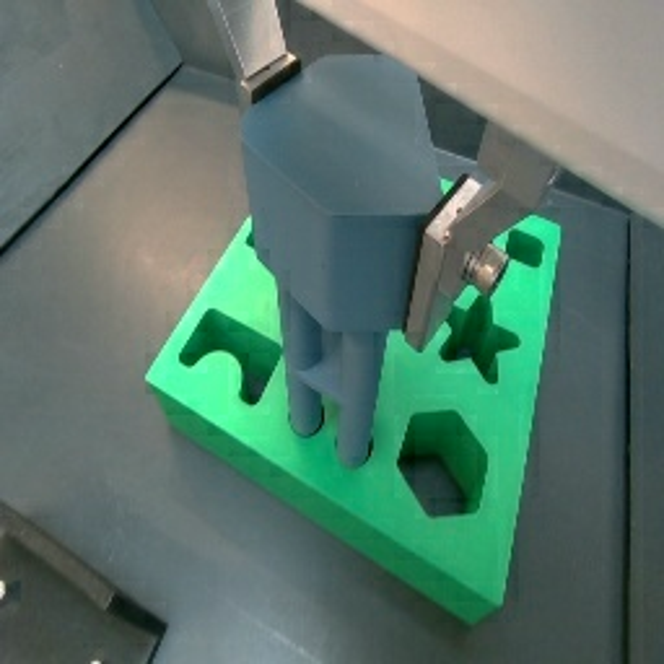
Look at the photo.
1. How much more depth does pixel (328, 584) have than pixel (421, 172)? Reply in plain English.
Depth-wise, pixel (328, 584) exceeds pixel (421, 172) by 122 mm.
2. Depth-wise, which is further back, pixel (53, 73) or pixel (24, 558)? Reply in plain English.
Between pixel (53, 73) and pixel (24, 558), the object deeper in the scene is pixel (53, 73).
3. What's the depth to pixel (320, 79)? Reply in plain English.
The depth of pixel (320, 79) is 150 mm.
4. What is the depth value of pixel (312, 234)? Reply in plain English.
The camera sees pixel (312, 234) at a depth of 129 mm.
